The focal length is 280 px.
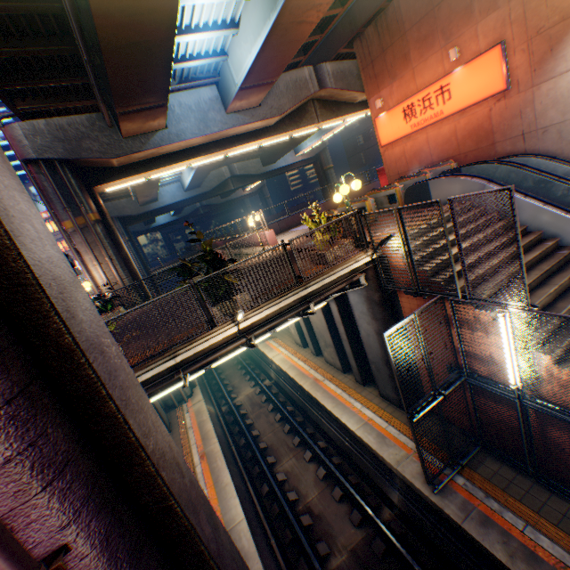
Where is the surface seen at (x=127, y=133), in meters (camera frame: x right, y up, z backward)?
(-7.39, 7.14, -13.41)

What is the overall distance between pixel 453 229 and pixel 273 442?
37.9 ft

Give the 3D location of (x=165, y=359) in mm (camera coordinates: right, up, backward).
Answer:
(-2711, -1683, -6449)

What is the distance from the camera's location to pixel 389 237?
7410 millimetres

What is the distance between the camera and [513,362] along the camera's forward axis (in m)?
6.13

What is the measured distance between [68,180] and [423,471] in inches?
700

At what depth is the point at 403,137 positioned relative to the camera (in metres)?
15.5

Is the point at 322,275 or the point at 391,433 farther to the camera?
the point at 391,433

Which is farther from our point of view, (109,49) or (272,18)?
(272,18)

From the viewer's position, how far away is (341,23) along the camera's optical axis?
52.4 feet

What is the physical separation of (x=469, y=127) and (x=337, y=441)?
48.6ft

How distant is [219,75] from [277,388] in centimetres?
1696

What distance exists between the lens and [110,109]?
41.8 ft

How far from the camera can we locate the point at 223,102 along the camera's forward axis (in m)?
15.2

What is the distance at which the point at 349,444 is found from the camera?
10.9 m

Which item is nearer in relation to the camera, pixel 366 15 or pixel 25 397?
pixel 25 397

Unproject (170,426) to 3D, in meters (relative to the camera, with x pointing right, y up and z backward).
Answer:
(-5.87, -7.24, -14.62)

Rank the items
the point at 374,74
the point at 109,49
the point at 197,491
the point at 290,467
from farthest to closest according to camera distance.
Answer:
1. the point at 374,74
2. the point at 290,467
3. the point at 109,49
4. the point at 197,491

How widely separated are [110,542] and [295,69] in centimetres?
2138

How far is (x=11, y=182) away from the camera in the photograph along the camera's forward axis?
3.48 m

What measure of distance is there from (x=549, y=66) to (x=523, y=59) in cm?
92

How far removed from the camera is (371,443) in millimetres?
9664

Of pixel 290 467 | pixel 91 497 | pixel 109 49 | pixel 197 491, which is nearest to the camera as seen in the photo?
pixel 91 497
